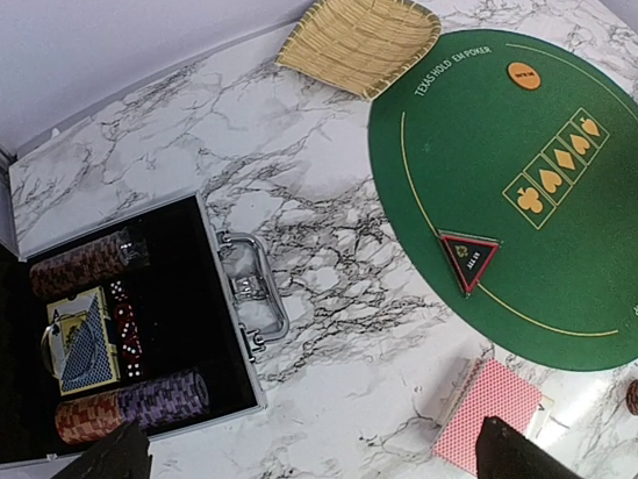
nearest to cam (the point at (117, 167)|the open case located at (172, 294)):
the open case located at (172, 294)
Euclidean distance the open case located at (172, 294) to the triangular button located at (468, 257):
277mm
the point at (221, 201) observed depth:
384mm
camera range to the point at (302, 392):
315mm
